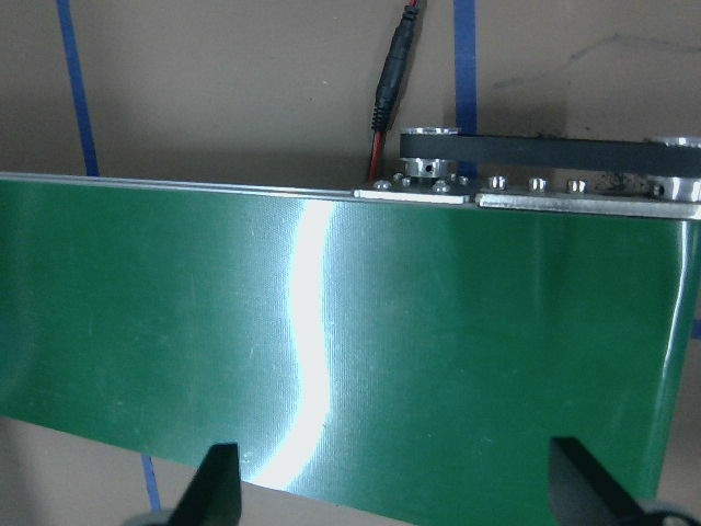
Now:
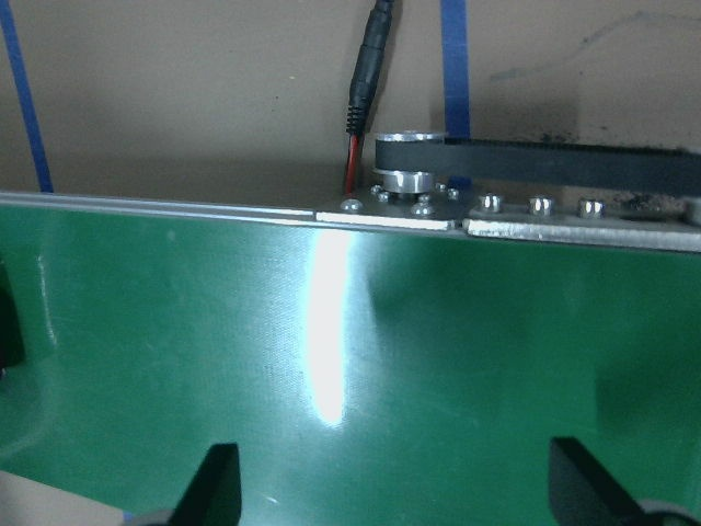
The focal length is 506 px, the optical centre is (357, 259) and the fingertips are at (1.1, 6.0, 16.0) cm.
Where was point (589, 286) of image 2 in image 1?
[575, 248]
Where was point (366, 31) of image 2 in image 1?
[391, 44]
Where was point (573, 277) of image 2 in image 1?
[562, 239]
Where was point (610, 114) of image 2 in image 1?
[592, 116]
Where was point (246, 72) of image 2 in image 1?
[285, 77]
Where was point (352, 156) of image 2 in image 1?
[375, 149]
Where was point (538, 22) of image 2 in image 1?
[534, 41]
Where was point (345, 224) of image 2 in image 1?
[378, 199]
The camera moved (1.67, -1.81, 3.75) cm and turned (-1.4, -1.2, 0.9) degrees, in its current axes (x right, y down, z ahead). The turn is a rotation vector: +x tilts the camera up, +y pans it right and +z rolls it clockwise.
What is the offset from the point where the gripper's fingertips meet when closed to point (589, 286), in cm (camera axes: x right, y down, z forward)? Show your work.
In image 1: (575, 248)
Lens distortion: small
Corrected for the turn = (575, 248) rotated by (1.4, 1.2, -0.9) degrees = (588, 232)
Parallax in y = 232 - 286 = -54 px
Pixels from centre = 232 - 259 = -27 px
Depth = (focal length * move down - pixels from centre * move ahead) / parallax = (506 * (-1.81) - (-27) * 3.75) / (-54) = (-915.86 - (-101.25)) / (-54) = -814.61 / (-54) = 15.1 cm
Right of the camera = (x - centre x) * depth / focal length = (589 - 357) * 15.1 / 506 = 6.9 cm
Down from the camera = (y - centre y) * depth / focal length = (286 - 259) * 15.1 / 506 = 0.8 cm
Offset = (right, down, depth) - fingertips = (6.9, 0.8, 15.1) - (1.1, 6.0, 16.0) = (5.8, -5.2, -0.9) cm
Would the fingertips close on that exact spot? no
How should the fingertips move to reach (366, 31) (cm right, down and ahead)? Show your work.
In image 1: (391, 44)
Lens distortion: small
Corrected for the turn = (391, 44) rotated by (1.4, 1.2, -0.9) degrees = (399, 28)
Parallax in x = 399 - 366 = 33 px
Pixels from centre = 399 - 357 = 42 px
Depth = (focal length * move right - pixels from centre * move ahead) / parallax = (506 * 1.67 - 42 * 3.75) / 33 = (845.02 - 157.5) / 33 = 687.52 / 33 = 20.8 cm
Right of the camera = (x - centre x) * depth / focal length = (366 - 357) * 20.8 / 506 = 0.4 cm
Down from the camera = (y - centre y) * depth / focal length = (31 - 259) * 20.8 / 506 = -9.4 cm
Offset = (right, down, depth) - fingertips = (0.4, -9.4, 20.8) - (1.1, 6.0, 16.0) = (-0.7, -15.4, 4.8) cm
Would the fingertips close on that exact spot? no
